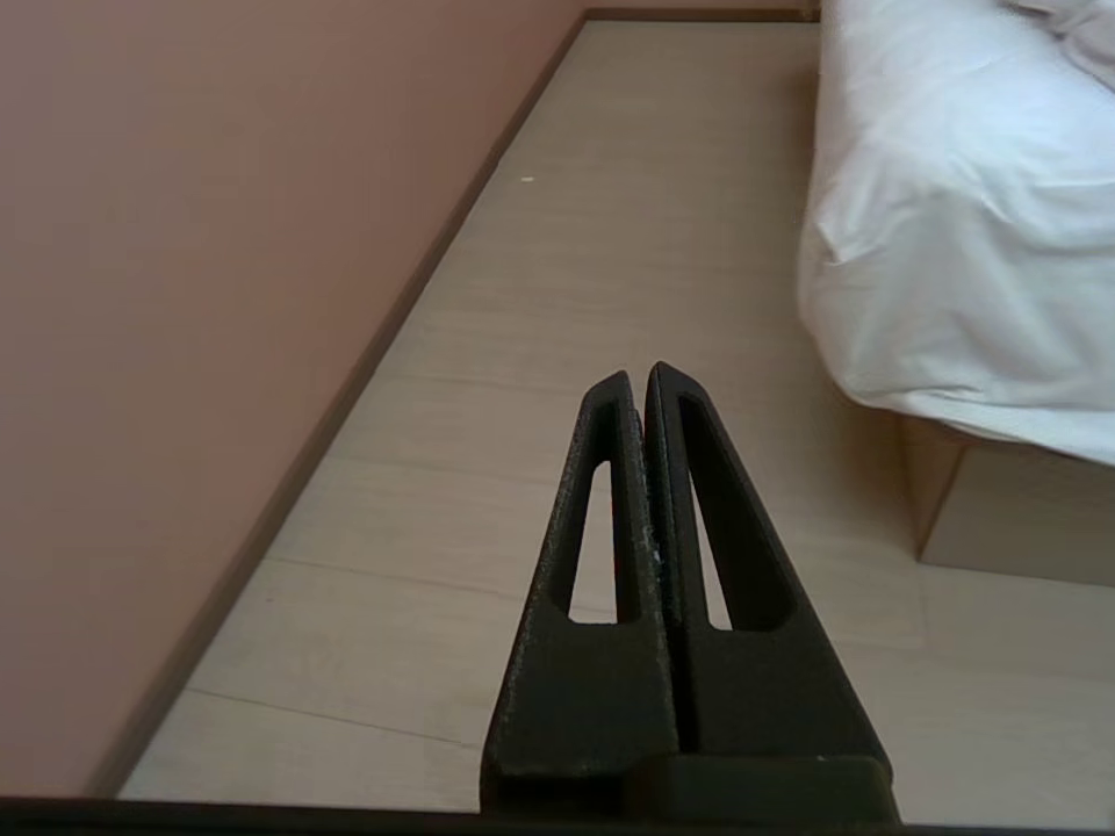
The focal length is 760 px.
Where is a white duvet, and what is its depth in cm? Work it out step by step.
Pixel: (1060, 259)
Opposite edges: (1050, 447), (1087, 75)
Apparent size = sqrt((1087 - 1050)^2 + (447 - 75)^2) = 374 px
Actual size ≈ 32.5 cm
Depth = focal length * actual size / apparent size = 760 * 32.5 / 374 = 66.0 cm
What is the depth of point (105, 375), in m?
0.764
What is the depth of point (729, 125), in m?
2.009
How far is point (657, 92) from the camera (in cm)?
219.2
